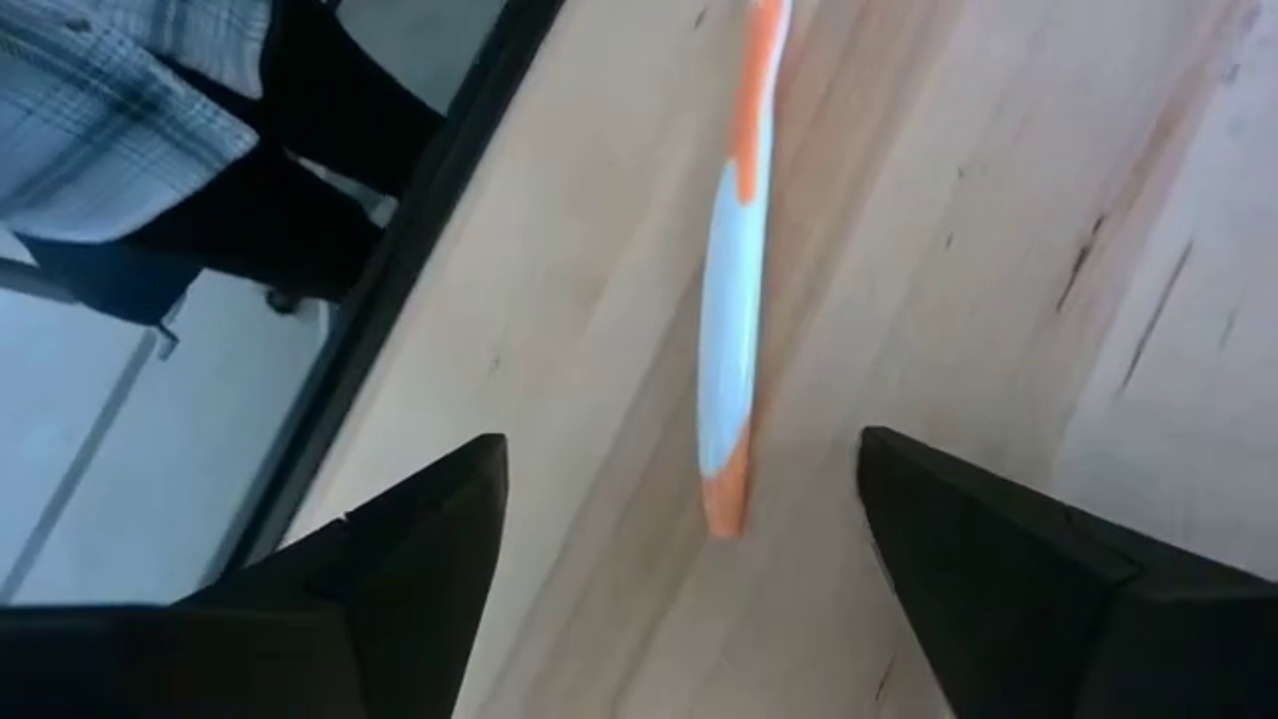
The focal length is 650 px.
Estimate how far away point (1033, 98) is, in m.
0.11
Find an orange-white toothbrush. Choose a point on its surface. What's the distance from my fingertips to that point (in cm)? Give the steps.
Where the fingertips would meet: at (698, 464), depth ≈ 10.9 cm
Orange-white toothbrush: at (739, 226), depth ≈ 11.8 cm
Forward = object depth - fingertip depth = 11.8 - 10.9 = 0.9 cm
Right of the fingertips ≈ 0.9 cm
Down from the fingertips ≈ -4.2 cm
Distance = √(forward² + right² + down²) = √(0.9² + 0.9² + (-4.2)²) = 4.4 cm
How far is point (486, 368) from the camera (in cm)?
14.6
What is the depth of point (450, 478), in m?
0.09
